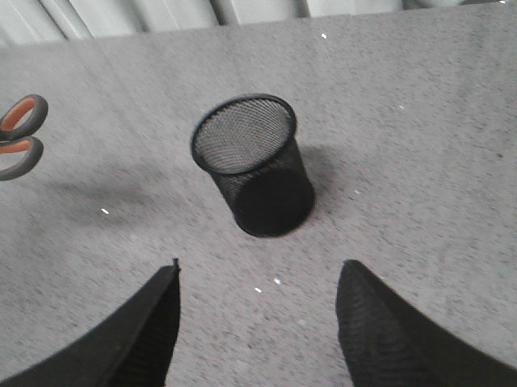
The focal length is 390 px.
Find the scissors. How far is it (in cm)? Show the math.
Location: (17, 139)
Endpoints: (23, 97), (23, 174)
Span in pixels = 174 − 97 = 77 px
Actual span ≈ 6.5 cm
Distance from the camera = focal length × actual span ÷ span in pixels = 390 × 6.5 ÷ 77 = 32.9 cm
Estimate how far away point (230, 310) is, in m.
0.327
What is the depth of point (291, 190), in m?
0.332
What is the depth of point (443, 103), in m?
0.407
